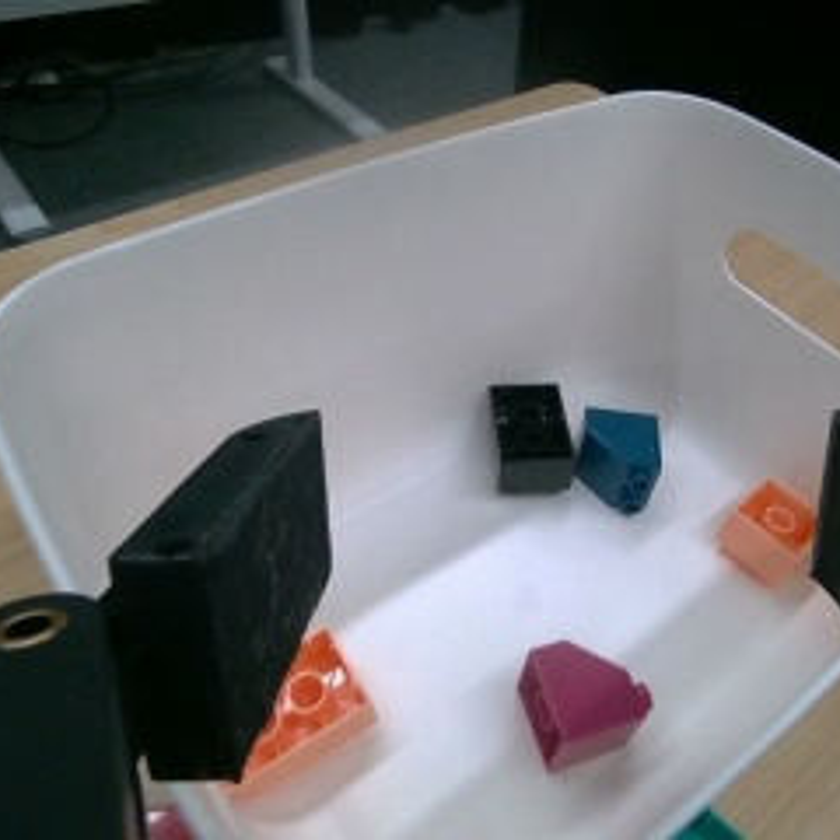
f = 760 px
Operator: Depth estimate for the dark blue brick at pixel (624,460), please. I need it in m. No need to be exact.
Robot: about 0.31 m
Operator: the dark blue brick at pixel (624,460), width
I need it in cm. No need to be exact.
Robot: about 4 cm
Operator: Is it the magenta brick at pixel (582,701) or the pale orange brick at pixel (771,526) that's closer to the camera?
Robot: the magenta brick
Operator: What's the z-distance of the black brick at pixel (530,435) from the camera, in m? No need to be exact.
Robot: about 0.32 m
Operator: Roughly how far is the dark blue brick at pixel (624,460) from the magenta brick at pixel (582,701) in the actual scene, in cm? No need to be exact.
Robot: about 10 cm
